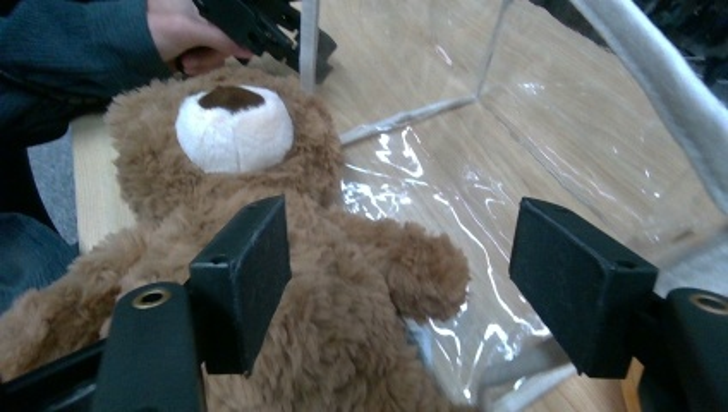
**In terms of depth, which comes first from the camera: the point at column 345, row 363 or the point at column 617, row 162?**
The point at column 345, row 363

**what depth is the teddy bear @ column 330, row 273 at**
16.1 cm

**please estimate depth for the point at column 613, row 153**
35.7 cm

